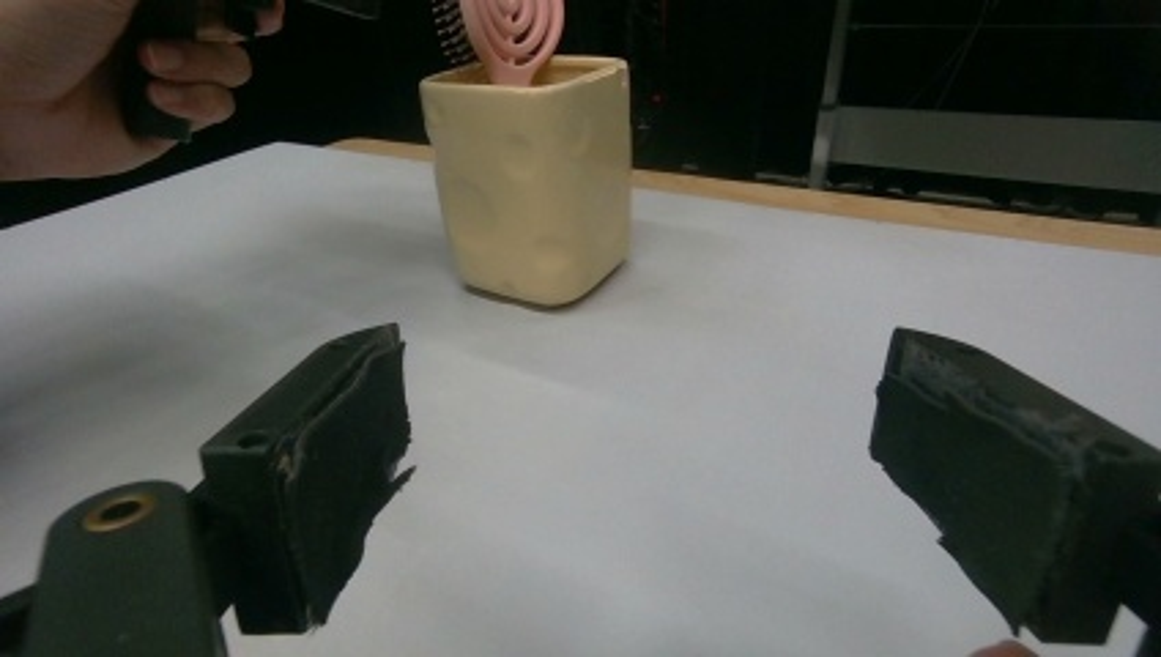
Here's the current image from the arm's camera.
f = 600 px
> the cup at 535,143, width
9.8 cm.
